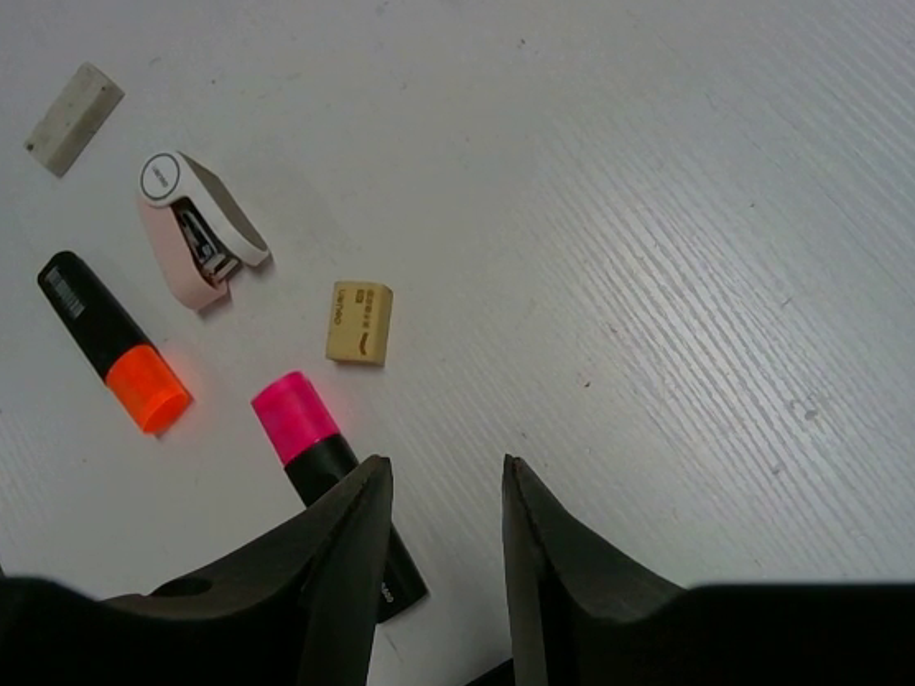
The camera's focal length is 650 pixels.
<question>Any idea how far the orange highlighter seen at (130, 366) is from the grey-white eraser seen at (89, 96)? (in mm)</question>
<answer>approximately 145 mm</answer>
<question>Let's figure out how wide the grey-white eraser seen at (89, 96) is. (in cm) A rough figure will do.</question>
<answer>approximately 2 cm</answer>
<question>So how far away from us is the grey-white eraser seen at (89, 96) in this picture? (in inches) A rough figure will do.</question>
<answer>approximately 12 in</answer>
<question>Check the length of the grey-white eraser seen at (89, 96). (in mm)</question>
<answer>approximately 53 mm</answer>
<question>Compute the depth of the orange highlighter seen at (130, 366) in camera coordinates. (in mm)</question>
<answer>approximately 284 mm</answer>
